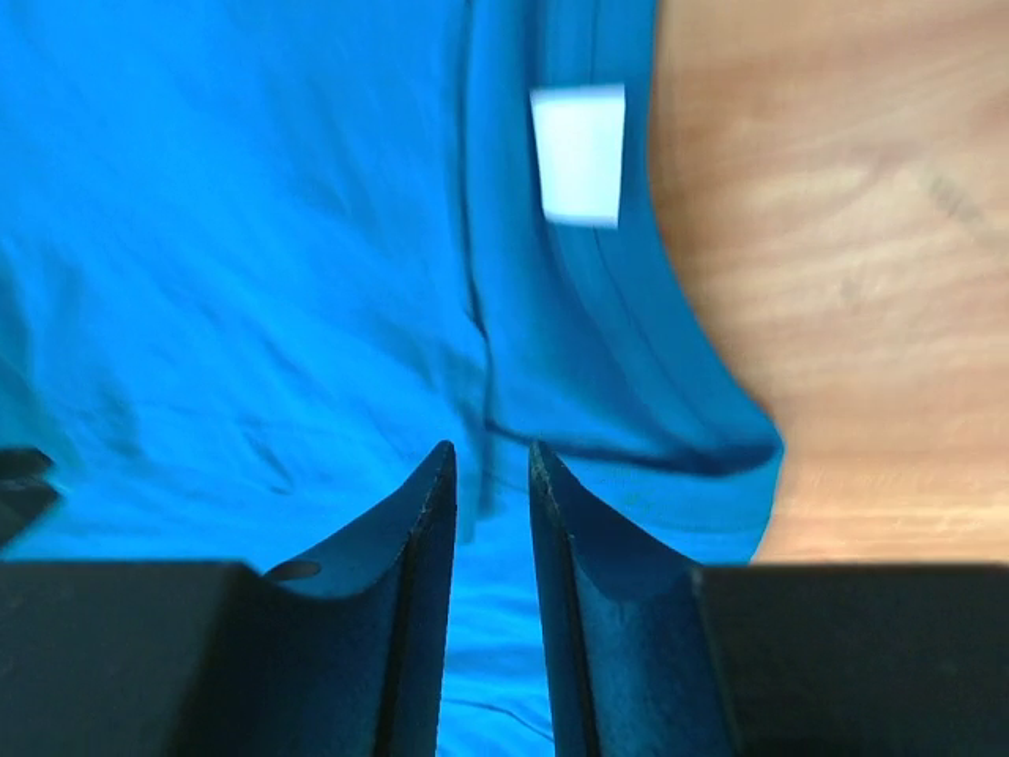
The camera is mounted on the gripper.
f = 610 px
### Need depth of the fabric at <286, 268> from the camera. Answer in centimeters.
About 17.3 centimeters.

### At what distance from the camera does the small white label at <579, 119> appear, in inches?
About 5.0 inches.

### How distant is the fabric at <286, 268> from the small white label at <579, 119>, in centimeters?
About 9.3 centimeters.

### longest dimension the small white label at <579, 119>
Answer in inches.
About 1.1 inches.

